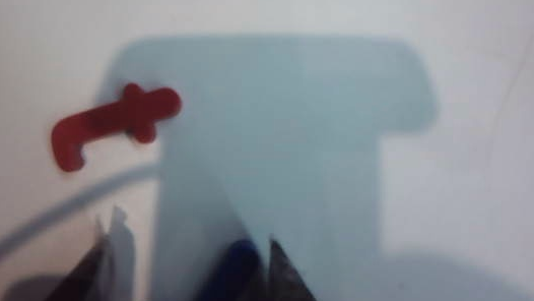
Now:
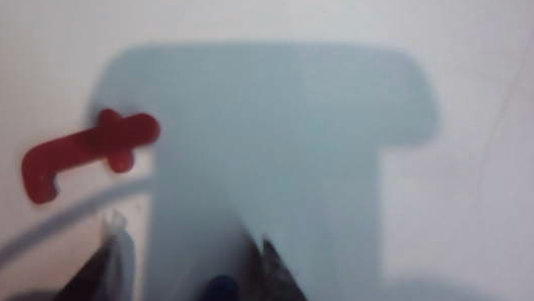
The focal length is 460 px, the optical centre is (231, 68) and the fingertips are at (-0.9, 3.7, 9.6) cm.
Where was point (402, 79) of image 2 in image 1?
[402, 70]
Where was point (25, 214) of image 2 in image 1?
[55, 182]
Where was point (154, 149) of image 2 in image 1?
[169, 131]
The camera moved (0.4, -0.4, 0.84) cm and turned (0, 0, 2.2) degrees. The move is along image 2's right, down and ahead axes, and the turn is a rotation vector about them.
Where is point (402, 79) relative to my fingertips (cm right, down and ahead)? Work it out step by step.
Match in image 1: (402, 70)
Lens distortion: small
Without the rotation = (402, 70) rotated by (0, 0, -2.2) degrees = (402, 63)
Disparity in y = 63 - 79 = -16 px
Pixels from centre = 63 - 68 = -5 px
Depth = (focal length · move down - pixels from centre · move ahead) / disparity = (460 · (-0.4) - (-5) · 0.84) / (-16) = (-184 - (-4.2)) / (-16) = -179.8 / (-16) = 11.2 cm
Right of the camera = (x - centre x) · depth / focal length = (402 - 231) · 11.2 / 460 = 4.2 cm
Down from the camera = (y - centre y) · depth / focal length = (79 - 68) · 11.2 / 460 = 0.3 cm
Offset = (right, down, depth) - fingertips = (4.2, 0.3, 11.2) - (-0.9, 3.7, 9.6) = (5.1, -3.4, 1.6) cm
Is that point where the fingertips would close? no
